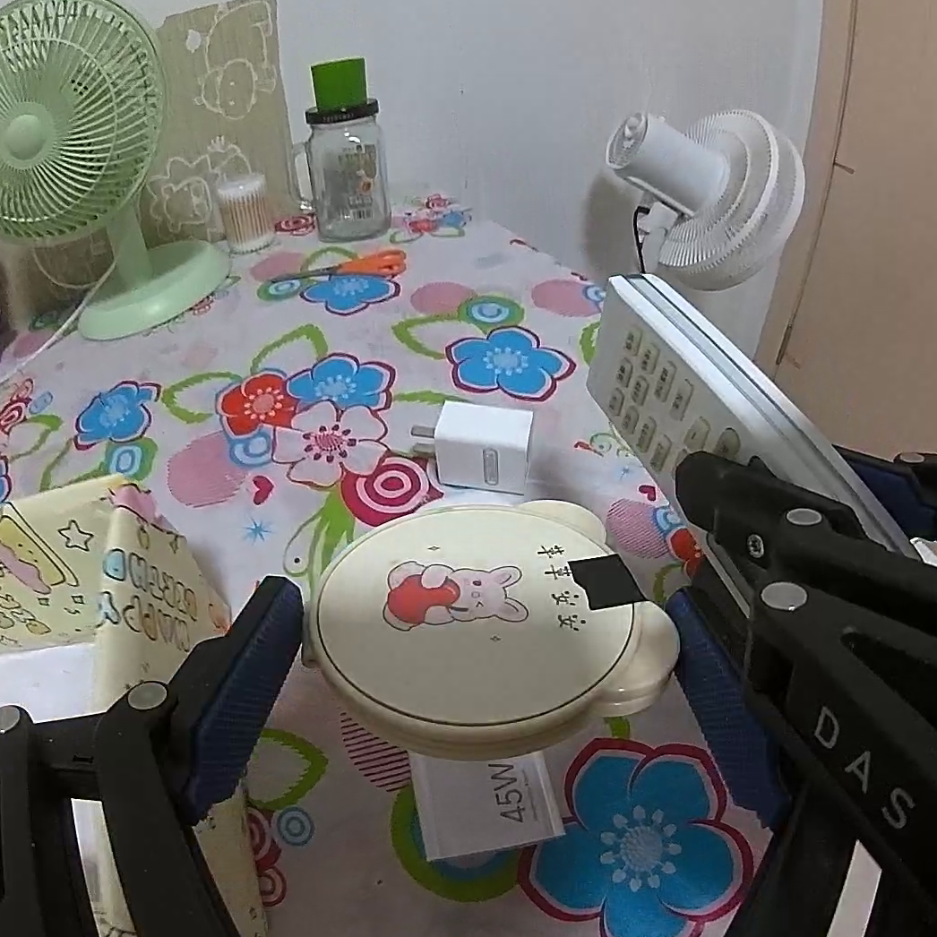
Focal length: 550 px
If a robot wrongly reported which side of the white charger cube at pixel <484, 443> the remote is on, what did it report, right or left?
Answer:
left
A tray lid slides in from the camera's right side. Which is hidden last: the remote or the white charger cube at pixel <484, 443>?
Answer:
the white charger cube
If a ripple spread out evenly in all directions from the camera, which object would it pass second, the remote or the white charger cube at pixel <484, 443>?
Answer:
the white charger cube
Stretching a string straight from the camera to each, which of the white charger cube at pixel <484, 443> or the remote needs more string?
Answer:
the white charger cube
